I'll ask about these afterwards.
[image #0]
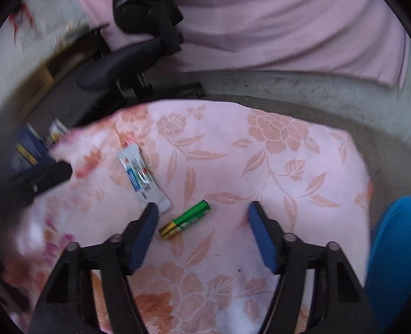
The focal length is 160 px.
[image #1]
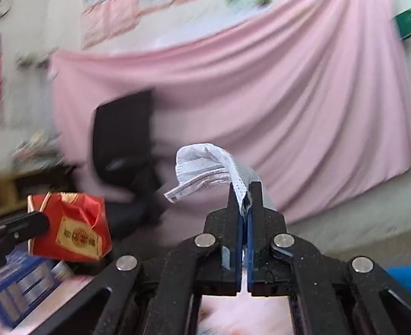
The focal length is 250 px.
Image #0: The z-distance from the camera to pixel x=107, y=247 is 6.2 cm.
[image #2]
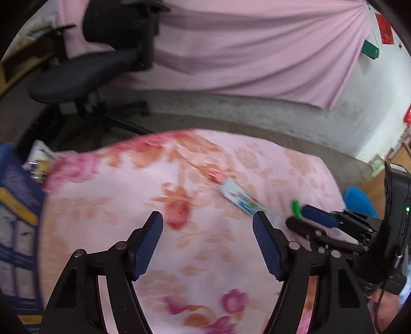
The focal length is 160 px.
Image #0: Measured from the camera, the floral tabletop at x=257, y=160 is 12.7 cm away.
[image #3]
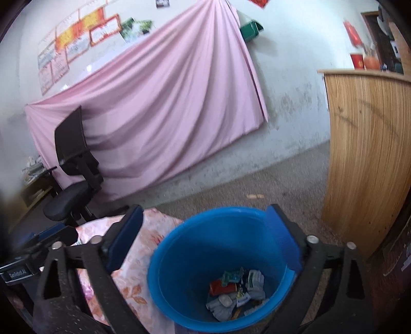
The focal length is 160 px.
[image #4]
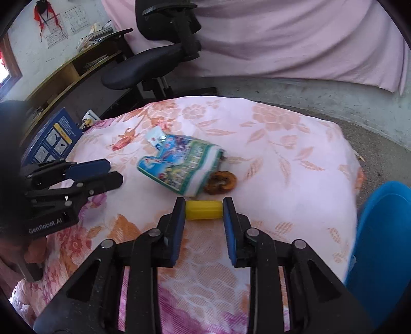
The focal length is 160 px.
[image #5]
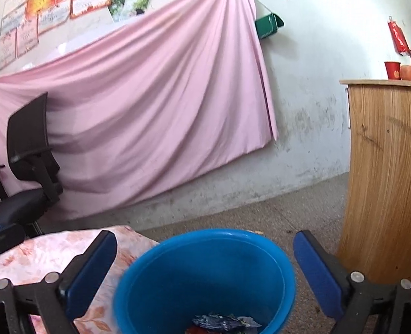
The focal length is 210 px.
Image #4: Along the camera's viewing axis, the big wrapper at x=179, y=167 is 13.3 cm out.
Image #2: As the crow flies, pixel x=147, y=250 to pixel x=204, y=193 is 8.4 cm.
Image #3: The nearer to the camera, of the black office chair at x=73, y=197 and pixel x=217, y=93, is the black office chair at x=73, y=197.
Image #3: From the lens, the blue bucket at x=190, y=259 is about 32.4 cm away.
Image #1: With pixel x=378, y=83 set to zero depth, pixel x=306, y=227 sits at 25.8 cm.
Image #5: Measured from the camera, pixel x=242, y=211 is 124.0 cm away.
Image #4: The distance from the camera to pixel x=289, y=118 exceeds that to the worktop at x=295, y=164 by 3.9 cm.
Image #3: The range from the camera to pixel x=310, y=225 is 62.0 cm.
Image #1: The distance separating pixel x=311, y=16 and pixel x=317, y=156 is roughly 64.1 cm.
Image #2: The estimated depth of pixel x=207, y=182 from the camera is 15.8 cm.
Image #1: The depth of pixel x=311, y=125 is 99.6 cm.
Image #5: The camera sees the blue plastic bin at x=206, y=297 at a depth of 38.9 cm.
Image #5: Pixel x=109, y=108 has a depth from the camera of 95.7 cm.
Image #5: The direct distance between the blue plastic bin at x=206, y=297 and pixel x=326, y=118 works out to 135.6 cm.
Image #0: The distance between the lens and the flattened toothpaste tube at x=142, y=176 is 13.8 cm.
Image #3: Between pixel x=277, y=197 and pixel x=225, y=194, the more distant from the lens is pixel x=225, y=194.
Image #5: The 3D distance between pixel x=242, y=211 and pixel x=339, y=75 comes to 121.7 cm.
